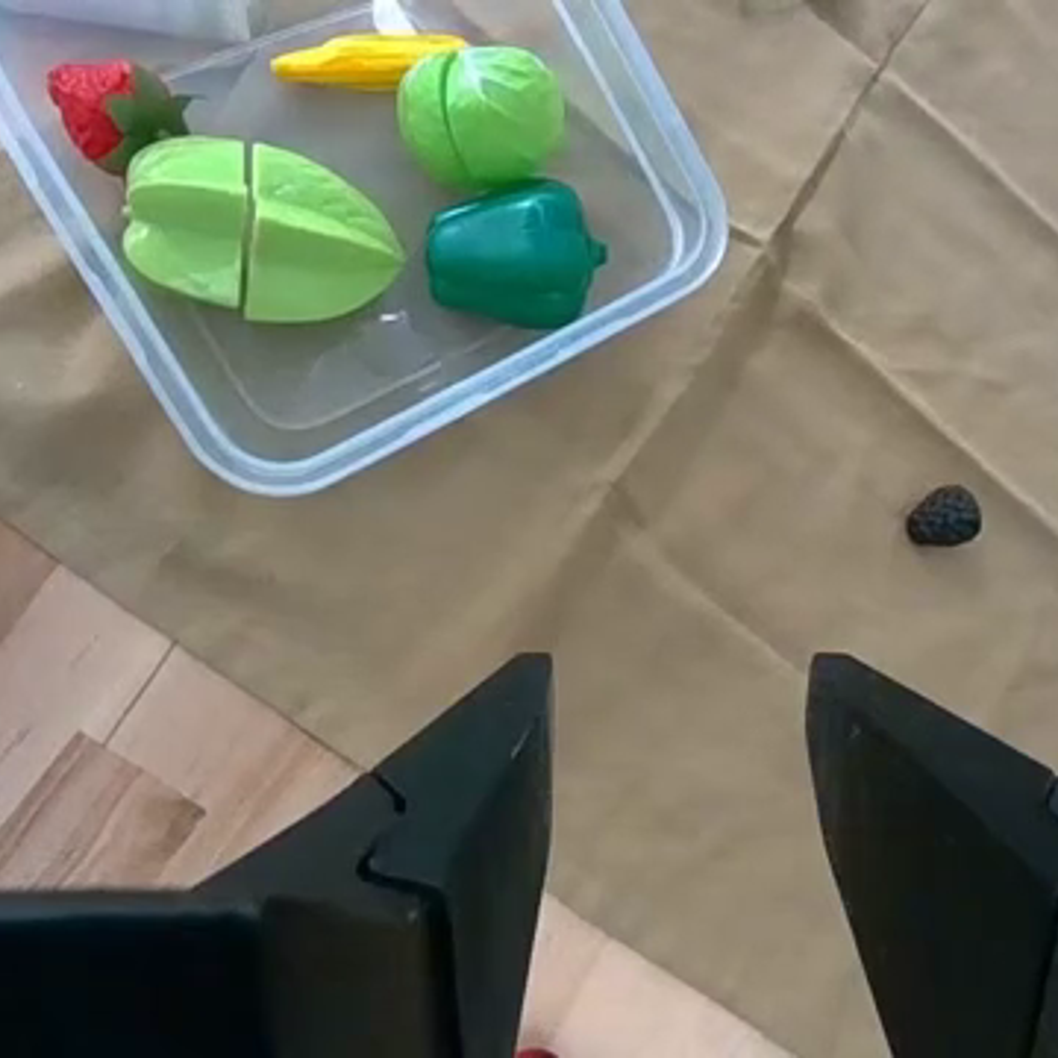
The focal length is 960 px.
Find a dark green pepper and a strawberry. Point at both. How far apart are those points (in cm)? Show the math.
Dark green pepper: at (518, 254), depth ≈ 29.5 cm
Strawberry: at (119, 107), depth ≈ 26.8 cm
Gap across the image ≈ 11.6 cm
Depth gap = 29.5 - 26.8 = 2.7 cm
Total distance = √(gap across the image² + depth gap²) = √(11.6² + 2.7²) = 11.9 cm
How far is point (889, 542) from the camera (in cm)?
36.9
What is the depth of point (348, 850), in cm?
6.2
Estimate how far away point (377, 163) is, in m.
0.317
